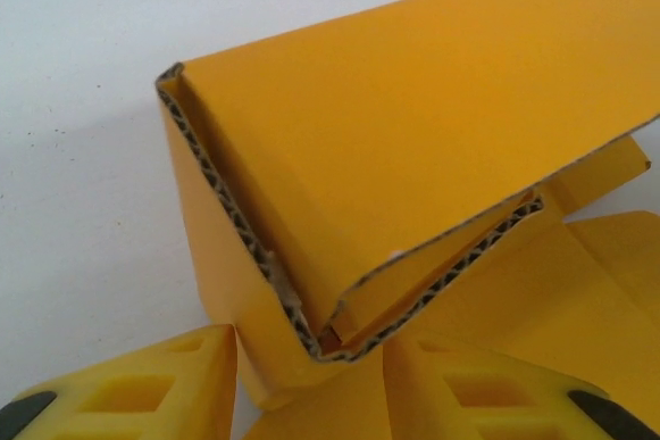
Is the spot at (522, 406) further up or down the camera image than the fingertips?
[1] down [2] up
1

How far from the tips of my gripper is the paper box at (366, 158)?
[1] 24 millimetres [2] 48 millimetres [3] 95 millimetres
2

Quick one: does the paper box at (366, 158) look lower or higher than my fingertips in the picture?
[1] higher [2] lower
1

